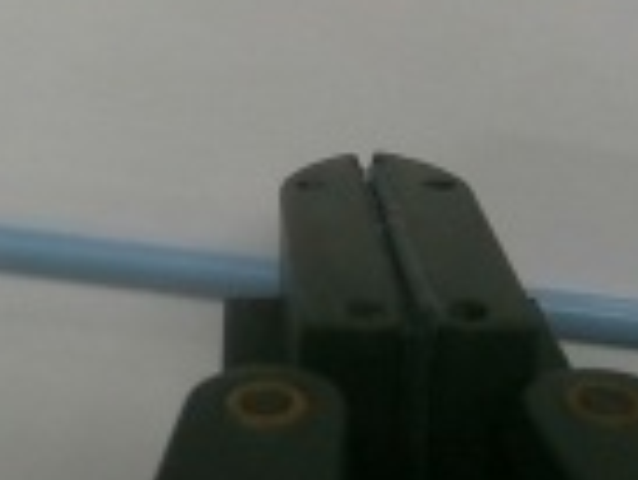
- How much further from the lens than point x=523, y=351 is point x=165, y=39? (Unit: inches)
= 2.3
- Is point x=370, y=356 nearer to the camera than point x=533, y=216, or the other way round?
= point x=370, y=356
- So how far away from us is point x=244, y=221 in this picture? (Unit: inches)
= 4.9
